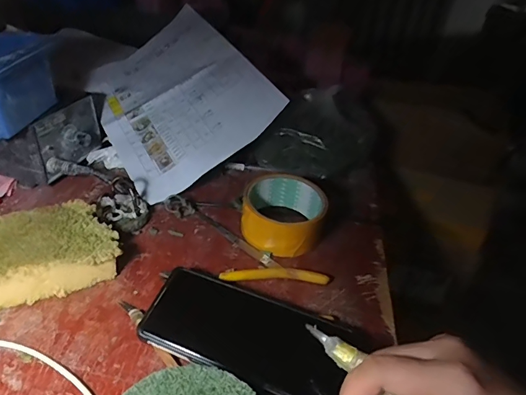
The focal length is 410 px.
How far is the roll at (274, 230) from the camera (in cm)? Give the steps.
Edges: (241, 209), (328, 209)
Physical size ~ 9.4 cm
Size in pixels = 328 - 241 = 87 px
Distance from the camera = focal length * physical size / size in pixels = 410 * 9.4 / 87 = 44.3 cm
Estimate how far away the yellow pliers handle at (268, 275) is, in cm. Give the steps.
Edges: (219, 274), (331, 278)
Physical size ~ 10.7 cm
Size in pixels = sqrt((331 - 219)**2 + (278 - 274)**2) = 112 px
Distance from the camera = focal length * physical size / size in pixels = 410 * 10.7 / 112 = 39.2 cm
